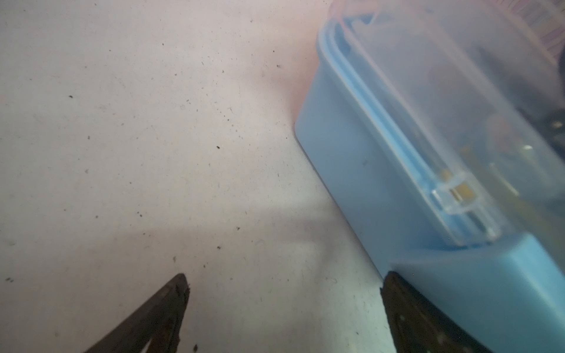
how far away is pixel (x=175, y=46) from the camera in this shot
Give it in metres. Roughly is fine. 0.16 m
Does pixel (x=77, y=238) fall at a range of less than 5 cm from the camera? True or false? false
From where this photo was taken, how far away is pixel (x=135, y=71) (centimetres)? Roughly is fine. 14 cm
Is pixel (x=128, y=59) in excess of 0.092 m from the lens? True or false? true
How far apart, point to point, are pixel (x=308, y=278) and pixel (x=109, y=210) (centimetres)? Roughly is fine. 12 cm
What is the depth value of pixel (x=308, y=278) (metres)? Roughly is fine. 0.12 m
